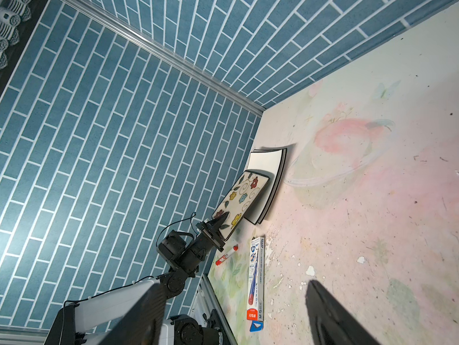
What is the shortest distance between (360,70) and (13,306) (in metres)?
1.198

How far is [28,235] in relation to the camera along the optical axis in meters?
0.643

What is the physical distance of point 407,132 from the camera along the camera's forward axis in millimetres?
303

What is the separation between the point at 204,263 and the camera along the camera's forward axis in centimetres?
84.0

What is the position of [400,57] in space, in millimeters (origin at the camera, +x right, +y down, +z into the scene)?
(314, -197, 361)

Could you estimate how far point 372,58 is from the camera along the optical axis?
0.421m

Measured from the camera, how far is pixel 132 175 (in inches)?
29.47

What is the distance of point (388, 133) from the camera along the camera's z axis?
1.083 ft

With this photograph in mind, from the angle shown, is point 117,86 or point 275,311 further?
point 117,86

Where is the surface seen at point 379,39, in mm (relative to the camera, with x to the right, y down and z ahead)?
(328, -273, 433)

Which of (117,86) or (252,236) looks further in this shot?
(117,86)

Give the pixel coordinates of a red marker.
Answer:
[226, 255]

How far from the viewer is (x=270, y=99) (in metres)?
0.820

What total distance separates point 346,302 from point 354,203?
0.490 feet

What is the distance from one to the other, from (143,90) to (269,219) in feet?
2.133

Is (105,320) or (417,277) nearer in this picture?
(417,277)

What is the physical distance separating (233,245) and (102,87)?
712 mm

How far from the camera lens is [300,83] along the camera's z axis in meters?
0.660
